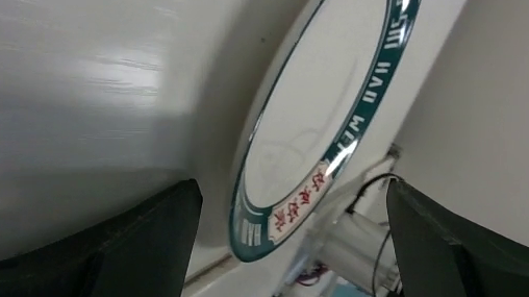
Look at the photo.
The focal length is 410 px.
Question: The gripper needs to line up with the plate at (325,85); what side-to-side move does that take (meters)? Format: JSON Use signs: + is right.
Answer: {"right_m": 0.017}

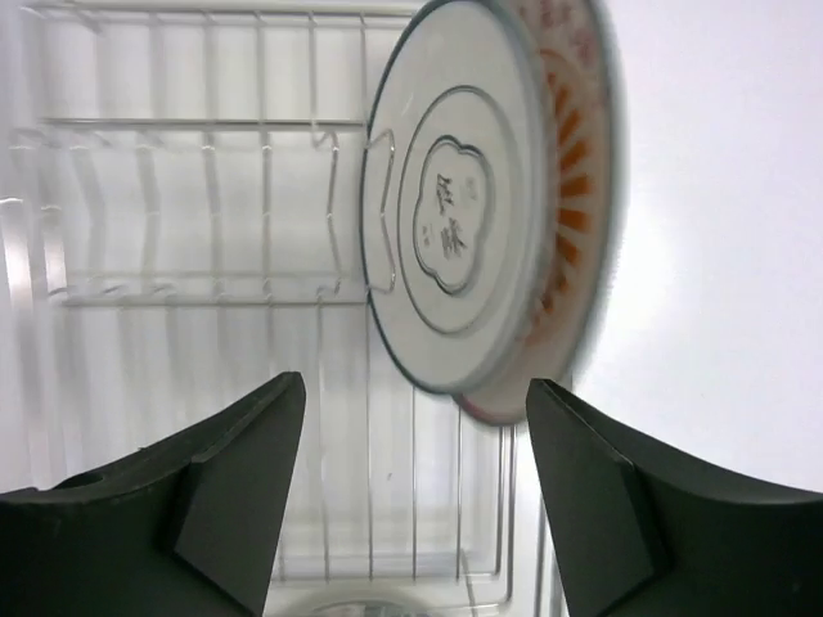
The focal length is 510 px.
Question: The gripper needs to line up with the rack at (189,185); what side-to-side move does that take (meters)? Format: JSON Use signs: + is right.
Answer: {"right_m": -0.152}

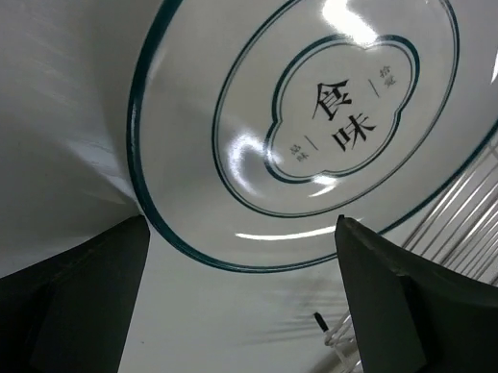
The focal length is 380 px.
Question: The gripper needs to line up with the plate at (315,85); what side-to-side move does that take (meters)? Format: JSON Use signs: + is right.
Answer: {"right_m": 0.031}

